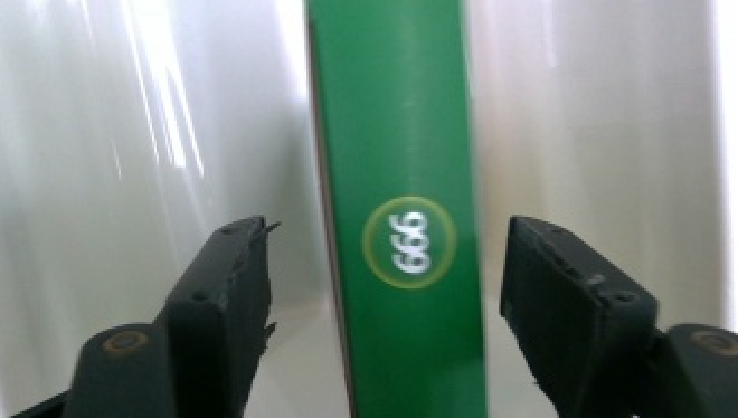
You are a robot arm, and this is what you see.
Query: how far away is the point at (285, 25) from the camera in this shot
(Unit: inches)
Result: 8.6 in
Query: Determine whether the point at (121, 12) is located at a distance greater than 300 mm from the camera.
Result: no
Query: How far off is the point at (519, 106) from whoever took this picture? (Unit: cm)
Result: 23.3 cm
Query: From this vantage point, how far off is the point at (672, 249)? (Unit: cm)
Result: 23.8 cm
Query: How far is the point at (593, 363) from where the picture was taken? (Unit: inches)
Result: 2.9 in
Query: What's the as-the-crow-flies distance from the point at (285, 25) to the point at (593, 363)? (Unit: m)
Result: 0.192 m
